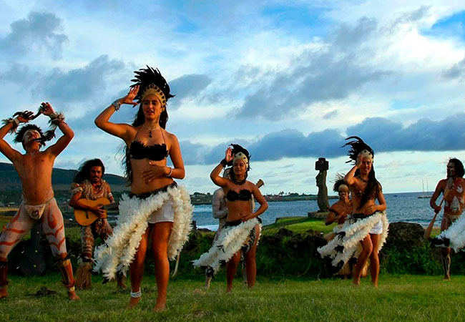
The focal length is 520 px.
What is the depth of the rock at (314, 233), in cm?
1141.4
